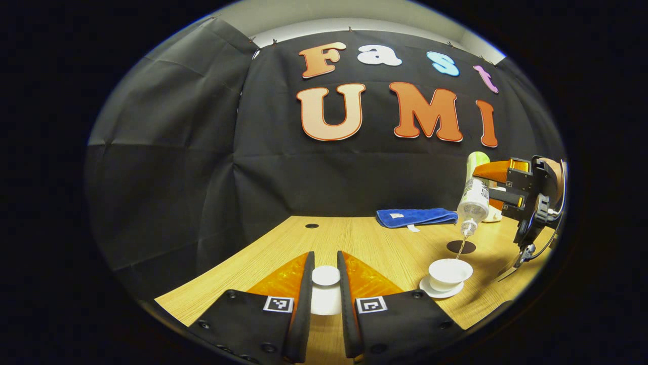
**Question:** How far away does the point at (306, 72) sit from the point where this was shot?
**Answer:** 644 mm

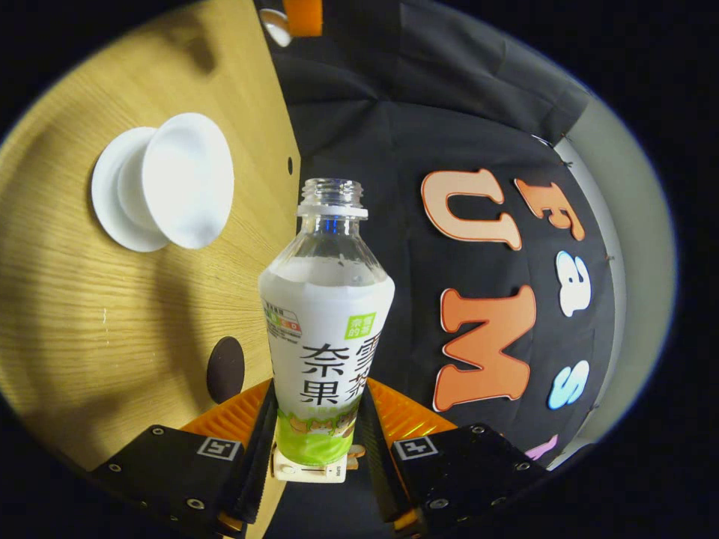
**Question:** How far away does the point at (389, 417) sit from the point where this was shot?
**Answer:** 93 mm

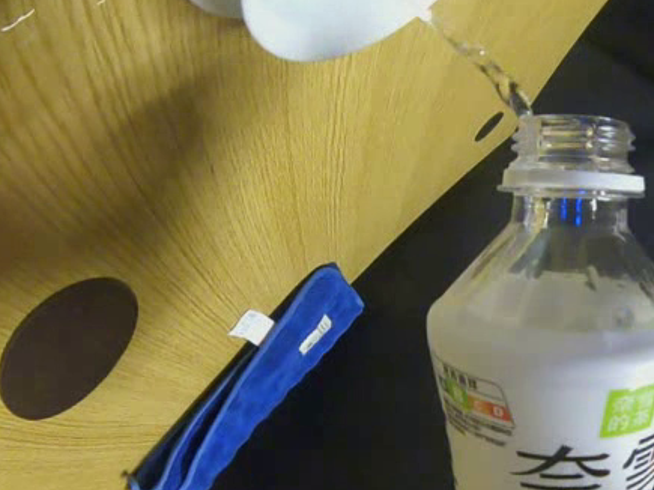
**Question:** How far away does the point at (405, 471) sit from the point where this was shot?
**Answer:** 495 mm

